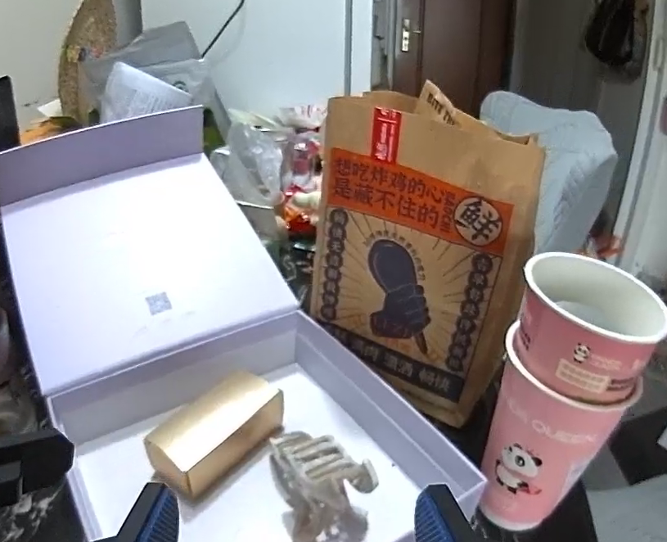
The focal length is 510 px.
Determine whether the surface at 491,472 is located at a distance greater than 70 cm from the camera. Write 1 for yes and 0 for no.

0

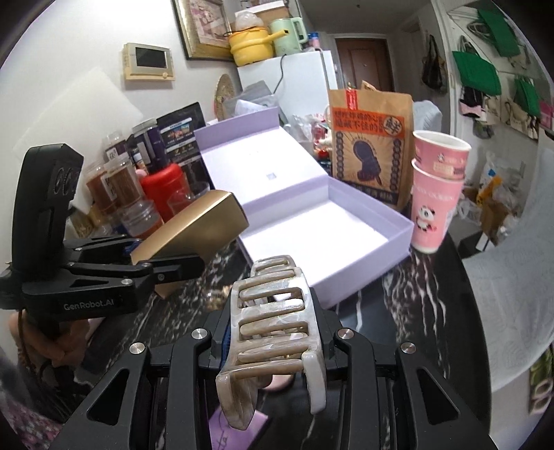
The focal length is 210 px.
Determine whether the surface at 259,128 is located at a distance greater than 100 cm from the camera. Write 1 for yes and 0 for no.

0

